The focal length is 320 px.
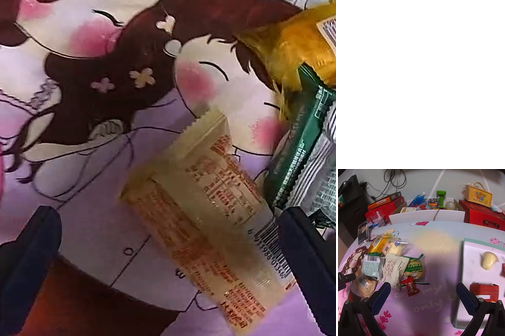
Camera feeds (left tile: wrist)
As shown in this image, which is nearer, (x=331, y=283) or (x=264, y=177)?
(x=331, y=283)

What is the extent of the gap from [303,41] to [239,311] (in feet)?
0.50

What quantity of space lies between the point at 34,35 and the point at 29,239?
0.411 ft

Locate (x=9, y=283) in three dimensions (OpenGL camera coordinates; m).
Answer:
(-0.041, -0.032, -0.073)

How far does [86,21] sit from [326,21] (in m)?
0.15

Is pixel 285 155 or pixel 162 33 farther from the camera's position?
pixel 162 33

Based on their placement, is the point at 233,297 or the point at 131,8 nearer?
the point at 233,297

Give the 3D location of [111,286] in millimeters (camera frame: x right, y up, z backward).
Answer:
(-27, -59, -147)

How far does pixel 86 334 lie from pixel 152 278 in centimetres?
4.5

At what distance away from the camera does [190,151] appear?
142 millimetres

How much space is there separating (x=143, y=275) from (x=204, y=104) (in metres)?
0.10

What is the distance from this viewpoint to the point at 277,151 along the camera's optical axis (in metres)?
0.17

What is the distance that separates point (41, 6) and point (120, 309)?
17.6 centimetres

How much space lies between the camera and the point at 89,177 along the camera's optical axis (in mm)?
156

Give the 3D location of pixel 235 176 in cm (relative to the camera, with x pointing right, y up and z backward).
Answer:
(2.9, -0.4, -13.5)

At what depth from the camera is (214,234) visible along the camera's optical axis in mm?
132

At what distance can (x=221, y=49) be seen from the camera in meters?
0.19

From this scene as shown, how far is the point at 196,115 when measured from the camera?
0.17 meters

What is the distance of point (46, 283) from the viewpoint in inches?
5.51

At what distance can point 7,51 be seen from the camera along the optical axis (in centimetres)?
15.7

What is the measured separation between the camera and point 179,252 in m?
0.14

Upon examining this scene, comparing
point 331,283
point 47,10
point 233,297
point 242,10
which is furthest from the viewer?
point 242,10

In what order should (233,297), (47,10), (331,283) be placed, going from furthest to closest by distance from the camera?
(47,10) → (233,297) → (331,283)
